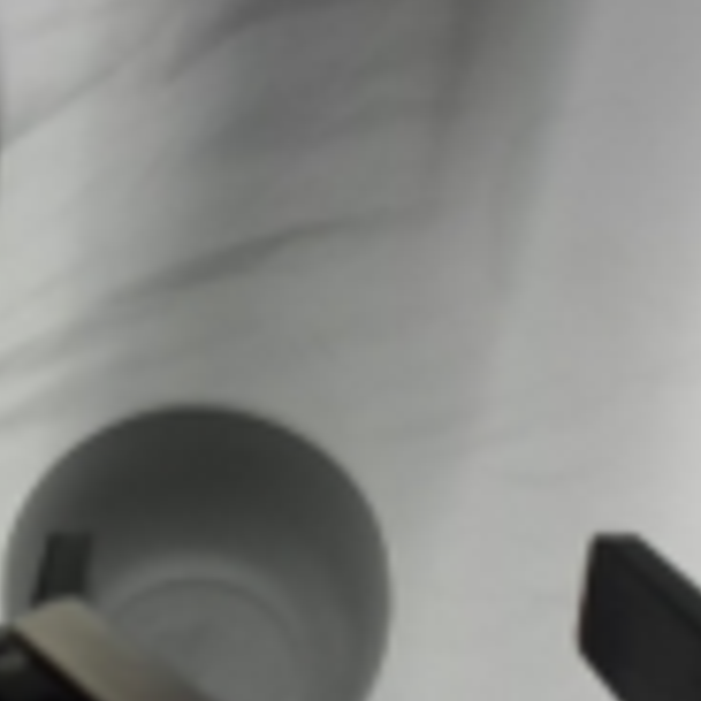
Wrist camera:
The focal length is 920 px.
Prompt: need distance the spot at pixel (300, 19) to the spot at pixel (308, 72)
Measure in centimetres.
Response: Just about 2.0 centimetres.

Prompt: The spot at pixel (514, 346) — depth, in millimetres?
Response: I'd estimate 411 millimetres.

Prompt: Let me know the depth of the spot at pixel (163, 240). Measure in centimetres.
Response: About 37.5 centimetres from the camera.

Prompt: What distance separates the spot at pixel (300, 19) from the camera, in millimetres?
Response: The camera is 370 millimetres from the spot at pixel (300, 19).

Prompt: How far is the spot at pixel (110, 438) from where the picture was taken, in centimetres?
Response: It's roughly 38.3 centimetres from the lens.

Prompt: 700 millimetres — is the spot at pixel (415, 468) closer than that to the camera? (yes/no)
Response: yes

